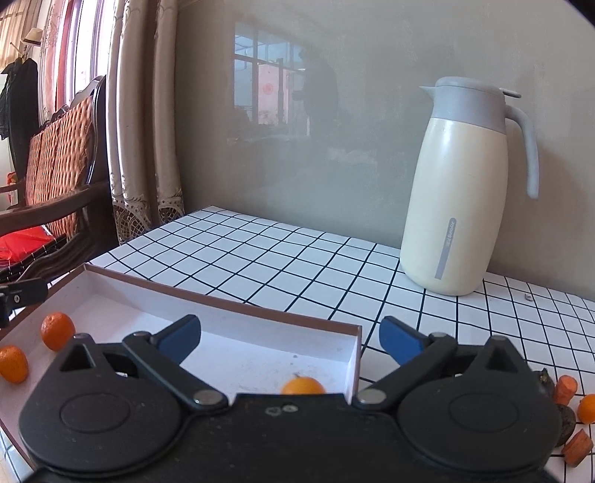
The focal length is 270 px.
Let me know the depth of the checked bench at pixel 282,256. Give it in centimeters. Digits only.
42.1
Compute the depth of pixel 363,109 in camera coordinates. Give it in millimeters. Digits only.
409
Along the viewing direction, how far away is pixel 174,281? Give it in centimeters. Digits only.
35.1
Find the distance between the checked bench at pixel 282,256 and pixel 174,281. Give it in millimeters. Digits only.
164
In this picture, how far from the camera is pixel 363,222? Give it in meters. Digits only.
0.488
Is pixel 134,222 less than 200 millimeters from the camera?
no
